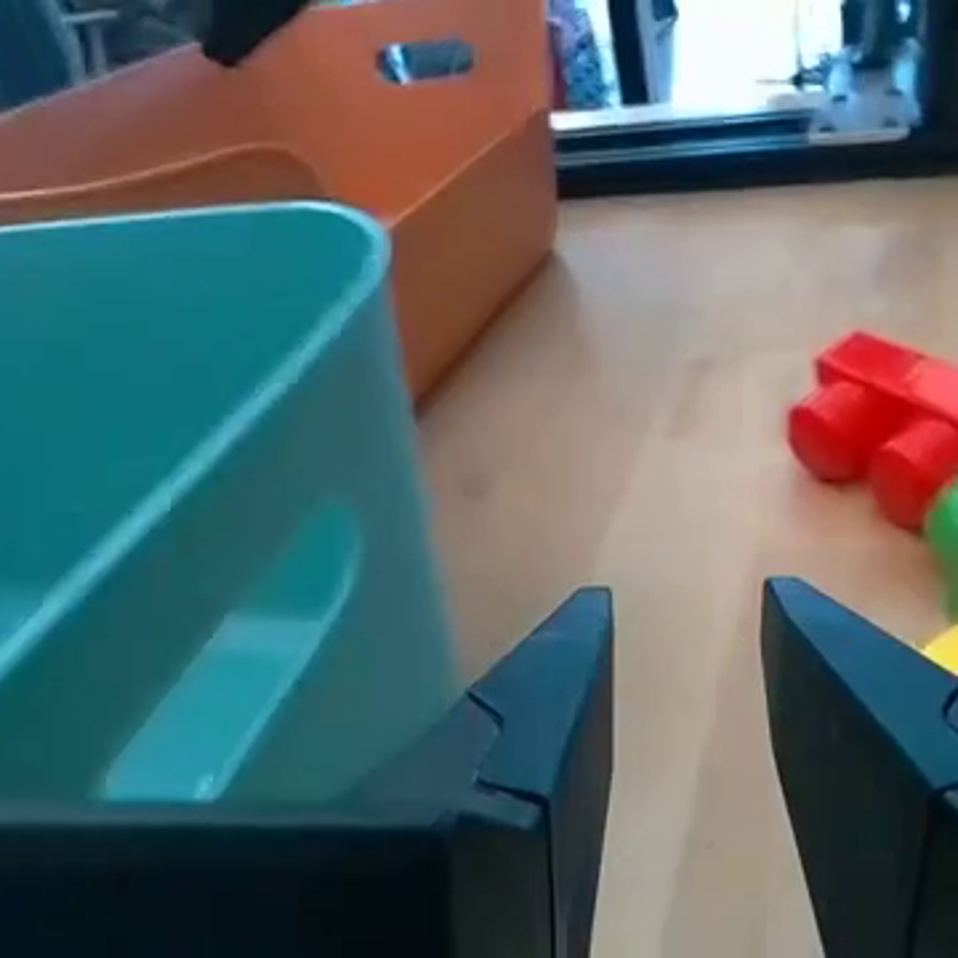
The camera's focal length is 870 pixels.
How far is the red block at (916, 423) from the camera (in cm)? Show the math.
Physical size ≈ 4.6 cm
Opposite edges: (882, 512), (940, 363)
Size in the image = √((940 - 882)² + (512 - 363)²) = 160 px
Distance from the camera = focal length × physical size / size in the image = 870 × 4.6 / 160 = 25.0 cm
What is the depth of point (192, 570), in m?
0.105
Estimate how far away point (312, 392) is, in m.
0.124
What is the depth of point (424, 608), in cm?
17.7
